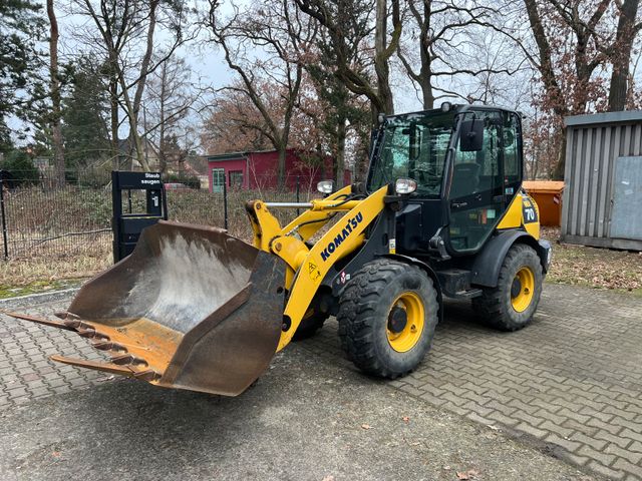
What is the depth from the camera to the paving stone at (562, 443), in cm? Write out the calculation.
Edge pixels: (544, 440), (579, 446)
Actual size across the line of sight ≈ 23.5 cm
Apparent size = sqrt((579 - 544)^2 + (446 - 440)^2) = 36 px
Focal length ≈ 490 px
Depth = focal length * actual size / apparent size = 490 * 23.5 / 36 = 319.9 cm
